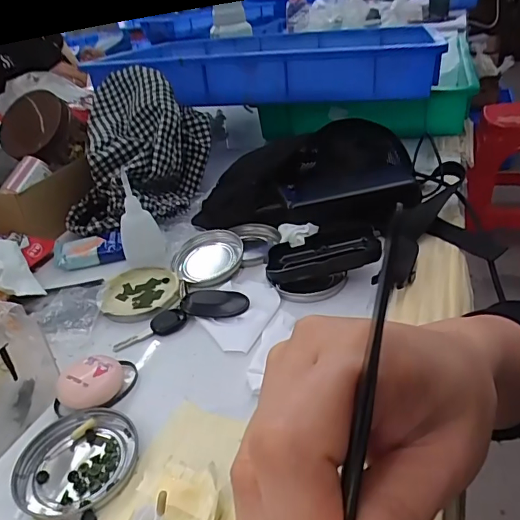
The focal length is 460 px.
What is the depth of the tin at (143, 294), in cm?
46.9
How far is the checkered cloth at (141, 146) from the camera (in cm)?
62.1
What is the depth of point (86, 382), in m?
0.348
